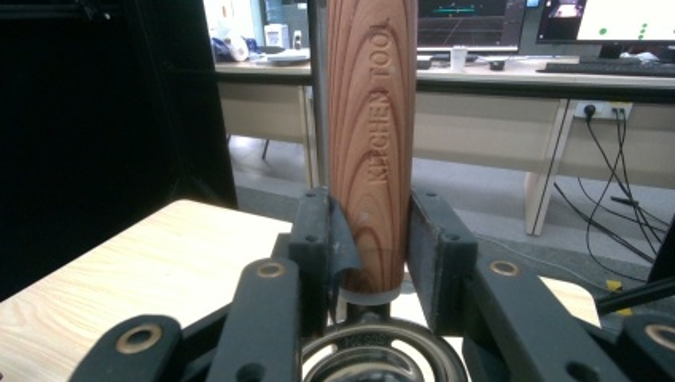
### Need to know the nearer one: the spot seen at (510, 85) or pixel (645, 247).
spot seen at (510, 85)

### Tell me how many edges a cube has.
A cube has 12 edges.

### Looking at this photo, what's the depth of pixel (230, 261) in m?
0.56

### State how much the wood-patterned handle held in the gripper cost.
The photo gives no way to tell what the handle cost.

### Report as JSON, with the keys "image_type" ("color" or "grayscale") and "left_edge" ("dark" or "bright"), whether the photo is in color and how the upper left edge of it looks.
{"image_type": "color", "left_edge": "dark"}

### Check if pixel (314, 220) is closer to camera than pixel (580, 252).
yes

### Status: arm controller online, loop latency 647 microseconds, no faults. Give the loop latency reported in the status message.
The reported loop latency is 647 microseconds.

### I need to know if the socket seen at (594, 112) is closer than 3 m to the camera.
yes

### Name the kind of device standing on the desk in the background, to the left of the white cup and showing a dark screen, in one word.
Monitor

